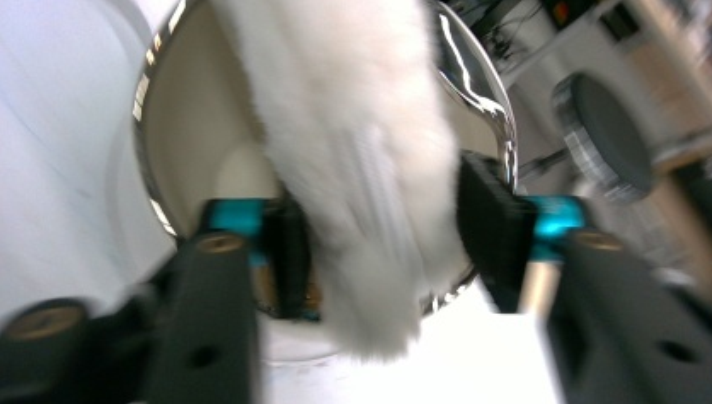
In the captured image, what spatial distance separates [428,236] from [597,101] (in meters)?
0.86

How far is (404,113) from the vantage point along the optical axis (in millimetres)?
90

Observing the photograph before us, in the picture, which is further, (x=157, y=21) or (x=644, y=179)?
(x=644, y=179)

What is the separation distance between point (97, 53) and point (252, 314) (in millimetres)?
184

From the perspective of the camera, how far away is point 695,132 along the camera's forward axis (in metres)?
1.23

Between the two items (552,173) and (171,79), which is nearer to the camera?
(171,79)

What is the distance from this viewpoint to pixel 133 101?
0.18m

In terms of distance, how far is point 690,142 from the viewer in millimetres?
1232

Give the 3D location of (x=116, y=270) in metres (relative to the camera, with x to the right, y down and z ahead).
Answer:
(-0.097, 0.028, 0.149)

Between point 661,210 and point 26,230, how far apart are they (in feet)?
7.95

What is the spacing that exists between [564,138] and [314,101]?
822 millimetres

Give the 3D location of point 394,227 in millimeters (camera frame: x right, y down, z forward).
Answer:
(10, 6, 92)

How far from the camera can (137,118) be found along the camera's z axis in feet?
0.35

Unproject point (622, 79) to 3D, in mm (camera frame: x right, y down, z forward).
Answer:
(973, -448, 1339)

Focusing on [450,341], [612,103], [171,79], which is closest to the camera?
[171,79]

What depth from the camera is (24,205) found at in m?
0.14

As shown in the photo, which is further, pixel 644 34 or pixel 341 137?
pixel 644 34

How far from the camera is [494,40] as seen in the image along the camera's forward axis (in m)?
1.64

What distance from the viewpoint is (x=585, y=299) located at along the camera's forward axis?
0.06 meters

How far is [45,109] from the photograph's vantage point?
157 mm

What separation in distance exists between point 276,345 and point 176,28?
12.4 centimetres

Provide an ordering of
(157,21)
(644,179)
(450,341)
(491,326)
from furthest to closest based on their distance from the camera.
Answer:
(644,179) → (491,326) → (450,341) → (157,21)

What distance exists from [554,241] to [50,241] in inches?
6.80
